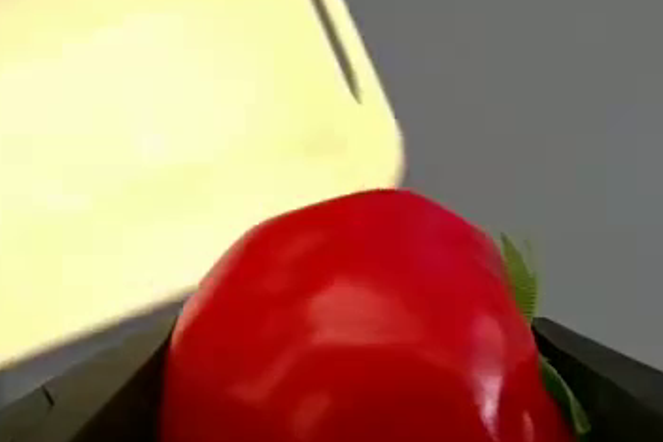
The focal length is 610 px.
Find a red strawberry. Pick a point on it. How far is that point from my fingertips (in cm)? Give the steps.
Where the fingertips would meet: at (336, 346), depth ≈ 11.0 cm
Red strawberry: at (373, 388), depth ≈ 7.4 cm
Forward = object depth − fingertip depth = 7.4 − 11.0 = -3.6 cm
Right of the fingertips ≈ 0.1 cm
Down from the fingertips ≈ -0.1 cm
Total distance = √(forward² + right² + down²) = √((-3.6)² + 0.1² + (-0.1)²) = 3.6 cm
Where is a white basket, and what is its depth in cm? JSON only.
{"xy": [48, 138], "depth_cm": 27.2}
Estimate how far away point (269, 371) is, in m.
0.077
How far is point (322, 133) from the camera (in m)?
0.266
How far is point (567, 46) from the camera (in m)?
0.271
